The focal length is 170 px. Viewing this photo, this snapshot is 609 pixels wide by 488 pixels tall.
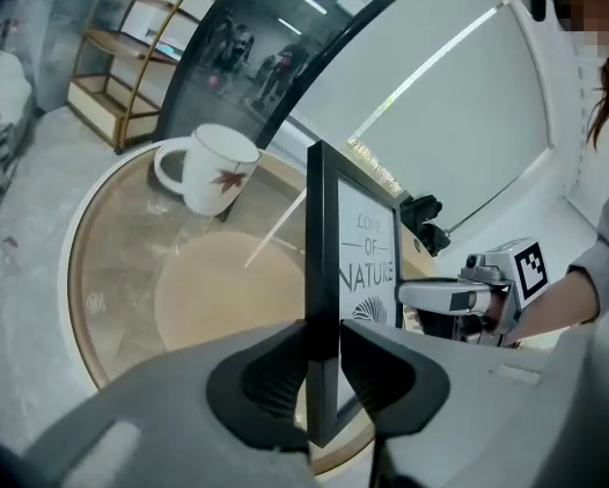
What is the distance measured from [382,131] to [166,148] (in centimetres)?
135.3

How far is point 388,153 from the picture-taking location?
1.16 m

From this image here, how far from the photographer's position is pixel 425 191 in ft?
4.58

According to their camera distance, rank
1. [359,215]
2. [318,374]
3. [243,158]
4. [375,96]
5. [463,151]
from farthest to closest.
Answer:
[463,151]
[375,96]
[243,158]
[359,215]
[318,374]

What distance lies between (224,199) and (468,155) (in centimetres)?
194.3

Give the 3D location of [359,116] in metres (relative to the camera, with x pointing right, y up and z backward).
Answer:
(0.361, 0.870, -0.986)

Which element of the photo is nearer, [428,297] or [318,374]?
[318,374]

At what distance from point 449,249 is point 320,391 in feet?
8.07

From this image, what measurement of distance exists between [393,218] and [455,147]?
1.66m

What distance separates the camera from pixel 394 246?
181mm

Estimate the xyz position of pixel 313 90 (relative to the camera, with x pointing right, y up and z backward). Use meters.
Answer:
(0.036, 0.964, -0.882)

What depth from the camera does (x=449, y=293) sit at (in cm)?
13.7

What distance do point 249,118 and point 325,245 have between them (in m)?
0.56

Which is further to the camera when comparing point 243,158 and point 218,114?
point 218,114

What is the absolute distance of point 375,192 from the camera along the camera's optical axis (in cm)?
15.0

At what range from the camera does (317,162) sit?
0.12m

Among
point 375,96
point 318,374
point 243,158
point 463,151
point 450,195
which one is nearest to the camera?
point 318,374

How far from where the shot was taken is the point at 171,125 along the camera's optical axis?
1.423 feet

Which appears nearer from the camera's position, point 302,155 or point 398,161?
point 302,155

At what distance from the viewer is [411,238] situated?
1.07m

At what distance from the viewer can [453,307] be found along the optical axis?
13.6cm

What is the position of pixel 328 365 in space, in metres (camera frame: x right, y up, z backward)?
(0.015, -0.083, -0.105)

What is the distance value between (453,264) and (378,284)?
2375mm
